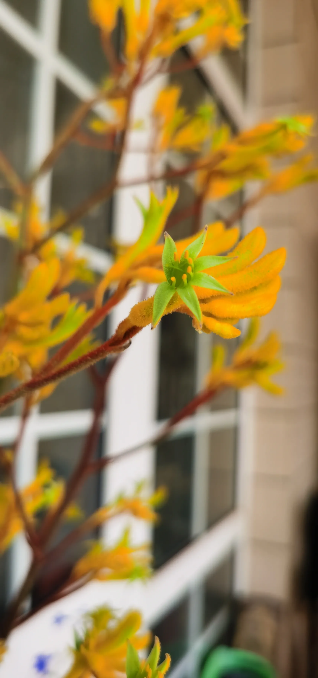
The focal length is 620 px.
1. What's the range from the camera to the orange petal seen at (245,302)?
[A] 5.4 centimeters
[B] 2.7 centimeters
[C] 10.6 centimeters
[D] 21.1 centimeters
D
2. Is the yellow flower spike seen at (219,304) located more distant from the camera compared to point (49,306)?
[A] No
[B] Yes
A
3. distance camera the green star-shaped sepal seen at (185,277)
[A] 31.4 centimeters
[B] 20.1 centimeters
B
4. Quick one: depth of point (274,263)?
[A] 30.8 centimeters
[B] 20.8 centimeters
B
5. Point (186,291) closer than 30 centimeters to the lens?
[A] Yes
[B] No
A
